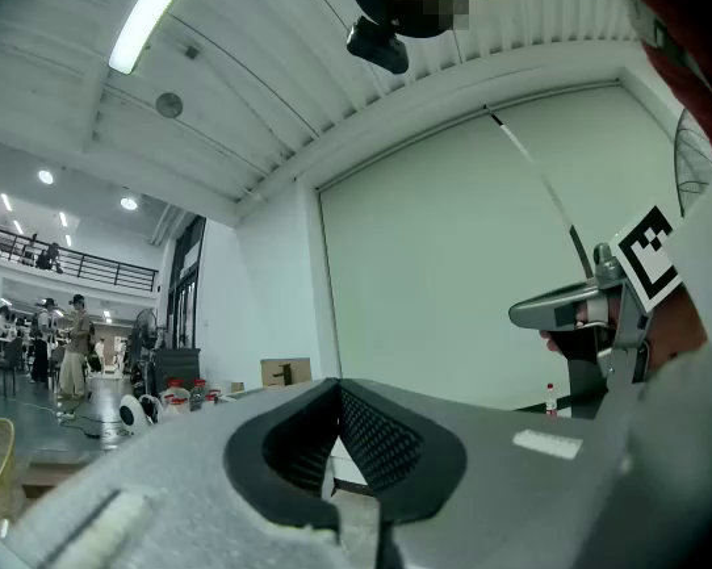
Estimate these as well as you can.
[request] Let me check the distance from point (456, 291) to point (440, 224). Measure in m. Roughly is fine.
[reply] Estimated: 0.5 m.
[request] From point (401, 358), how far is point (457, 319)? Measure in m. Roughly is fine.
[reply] About 0.4 m apart.
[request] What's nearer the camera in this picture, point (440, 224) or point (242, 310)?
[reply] The closer one is point (440, 224).
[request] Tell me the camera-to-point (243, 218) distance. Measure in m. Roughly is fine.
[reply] 2.2 m or so.
